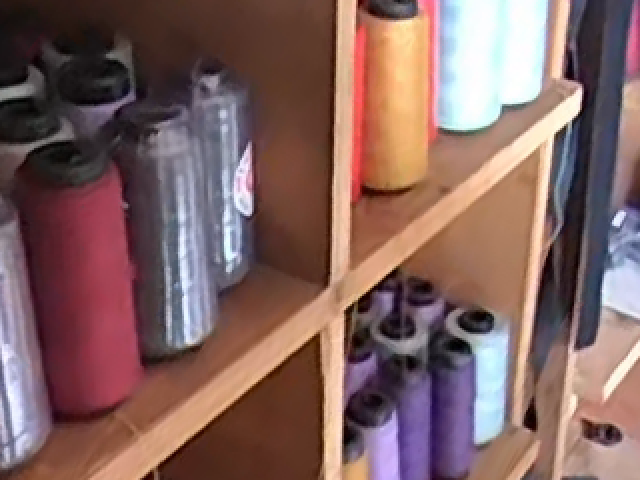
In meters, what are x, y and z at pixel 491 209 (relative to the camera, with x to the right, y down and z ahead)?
(0.142, -0.026, 0.953)

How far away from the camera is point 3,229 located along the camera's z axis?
0.416 m

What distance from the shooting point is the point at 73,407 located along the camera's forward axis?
473 millimetres

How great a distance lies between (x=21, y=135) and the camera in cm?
46.8

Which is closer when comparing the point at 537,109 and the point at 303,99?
the point at 303,99

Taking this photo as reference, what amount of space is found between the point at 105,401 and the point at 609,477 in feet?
3.629

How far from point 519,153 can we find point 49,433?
41.2cm

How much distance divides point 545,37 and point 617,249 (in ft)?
1.598

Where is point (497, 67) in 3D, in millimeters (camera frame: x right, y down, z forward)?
(115, -112, 740)

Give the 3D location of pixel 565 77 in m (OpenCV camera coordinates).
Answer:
(0.181, -0.120, 0.840)

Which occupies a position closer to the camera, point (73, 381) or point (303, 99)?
point (73, 381)

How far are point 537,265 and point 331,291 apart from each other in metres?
0.399

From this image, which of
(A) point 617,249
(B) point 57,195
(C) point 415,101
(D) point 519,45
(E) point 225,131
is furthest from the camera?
(A) point 617,249

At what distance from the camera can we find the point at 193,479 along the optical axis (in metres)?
0.706

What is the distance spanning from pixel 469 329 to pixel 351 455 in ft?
0.591

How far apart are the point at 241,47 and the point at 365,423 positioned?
361mm

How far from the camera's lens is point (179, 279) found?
0.508 meters

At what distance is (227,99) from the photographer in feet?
1.721

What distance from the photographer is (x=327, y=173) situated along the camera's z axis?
1.807ft

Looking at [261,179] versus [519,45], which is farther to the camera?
[519,45]

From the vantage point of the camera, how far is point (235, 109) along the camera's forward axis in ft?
1.743

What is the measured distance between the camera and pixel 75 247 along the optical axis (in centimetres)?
44.5

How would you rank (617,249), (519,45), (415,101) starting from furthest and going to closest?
(617,249) > (519,45) > (415,101)
